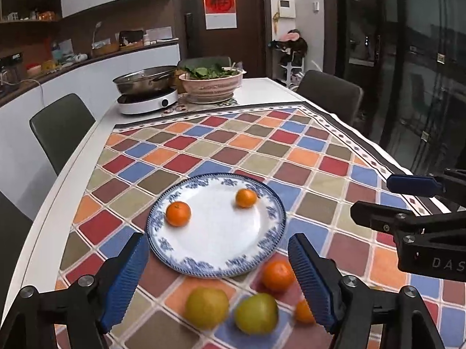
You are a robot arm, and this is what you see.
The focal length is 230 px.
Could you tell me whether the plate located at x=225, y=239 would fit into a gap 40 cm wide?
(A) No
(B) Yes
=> (B)
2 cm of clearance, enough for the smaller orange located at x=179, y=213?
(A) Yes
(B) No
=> (B)
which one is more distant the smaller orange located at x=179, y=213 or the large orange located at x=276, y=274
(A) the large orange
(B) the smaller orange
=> (B)
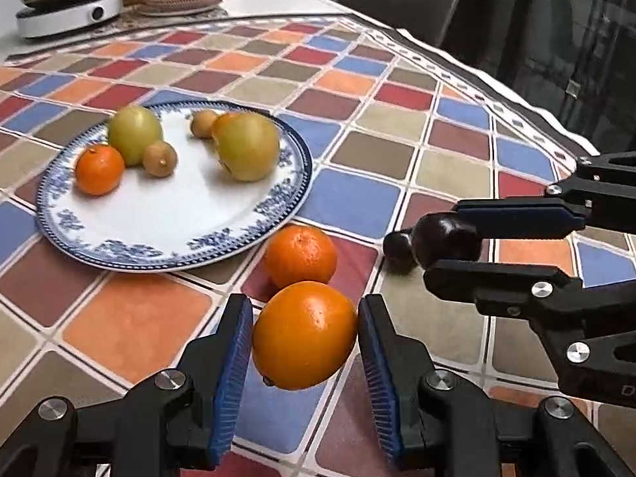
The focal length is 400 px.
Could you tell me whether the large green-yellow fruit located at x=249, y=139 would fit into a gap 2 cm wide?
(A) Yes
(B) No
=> (B)
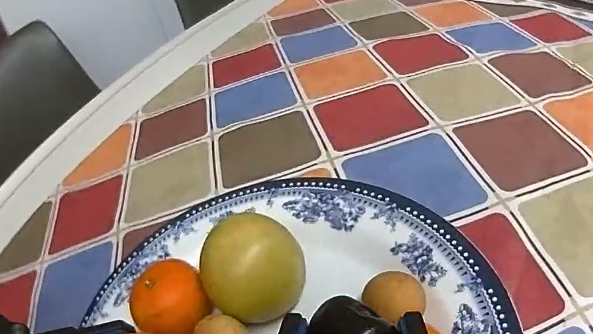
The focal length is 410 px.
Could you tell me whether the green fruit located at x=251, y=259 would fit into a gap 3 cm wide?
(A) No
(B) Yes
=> (A)
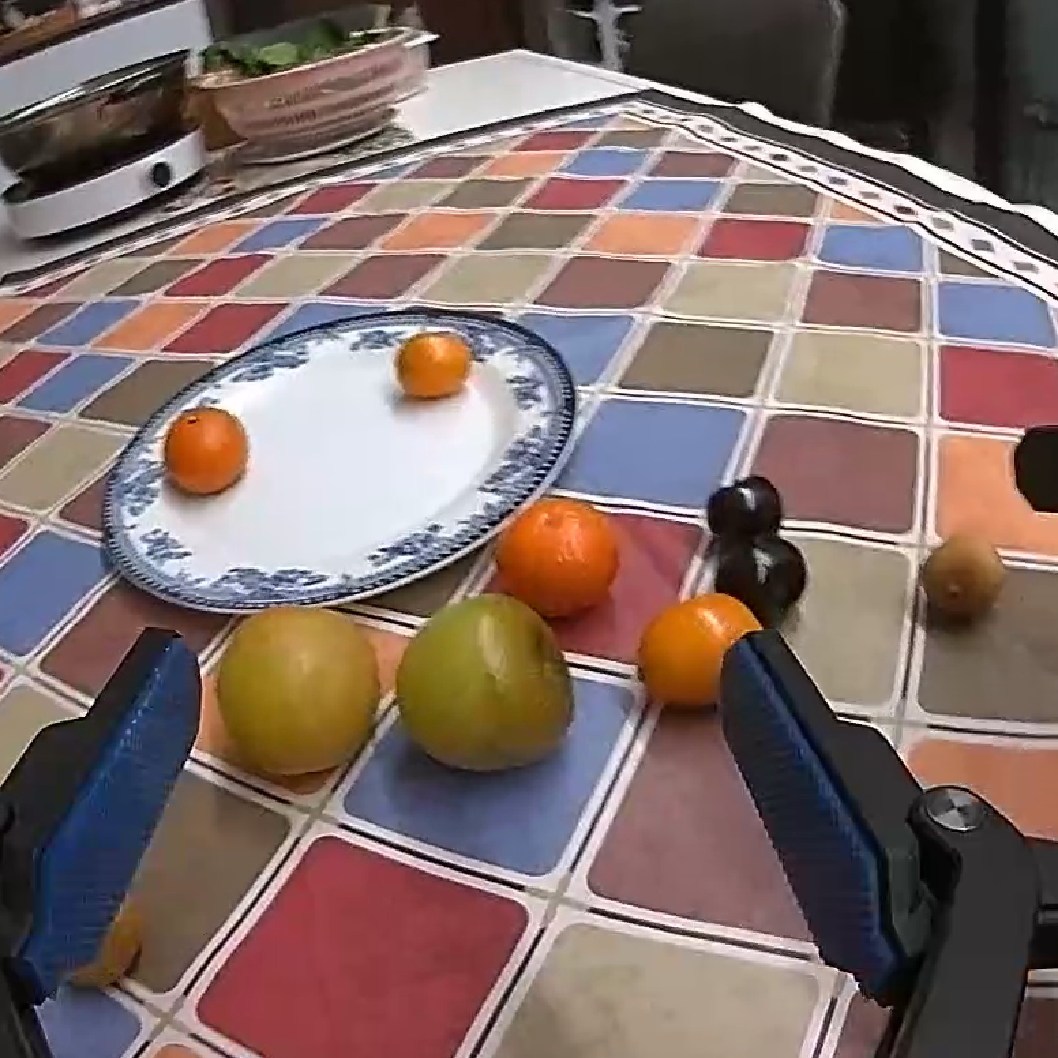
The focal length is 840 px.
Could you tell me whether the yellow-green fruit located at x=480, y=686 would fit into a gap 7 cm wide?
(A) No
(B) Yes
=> (B)
